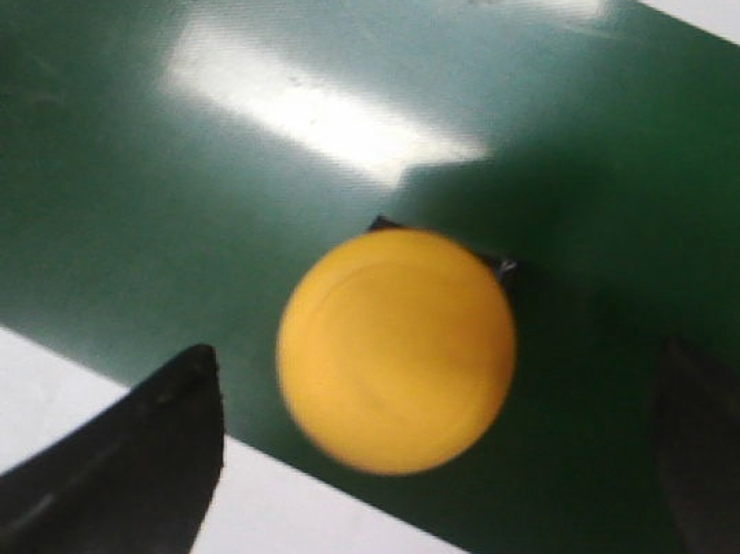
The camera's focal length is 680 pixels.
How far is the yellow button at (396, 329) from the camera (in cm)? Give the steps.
Actual span ~ 3.9 cm
Edge pixels: (396, 230), (396, 473)
Apparent span = 473 - 230 = 243 px
Depth = focal length * actual span / apparent span = 680 * 3.9 / 243 = 10.9 cm
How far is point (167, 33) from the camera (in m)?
0.184
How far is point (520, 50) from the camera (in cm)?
17.6
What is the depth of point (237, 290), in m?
0.183
